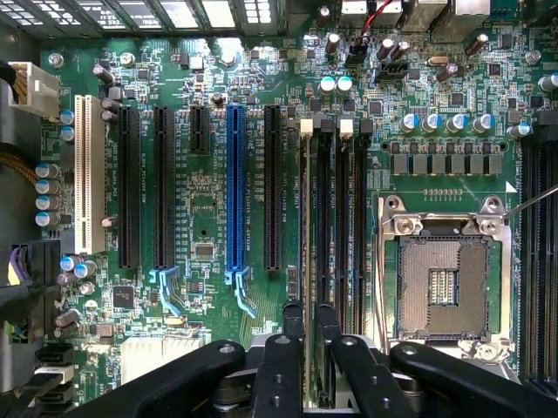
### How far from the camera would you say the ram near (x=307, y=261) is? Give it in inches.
7.5 inches

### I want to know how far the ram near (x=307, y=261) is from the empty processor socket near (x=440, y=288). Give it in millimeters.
77 millimeters

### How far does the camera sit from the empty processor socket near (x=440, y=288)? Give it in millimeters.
191 millimeters

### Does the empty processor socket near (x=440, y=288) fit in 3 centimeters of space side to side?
no

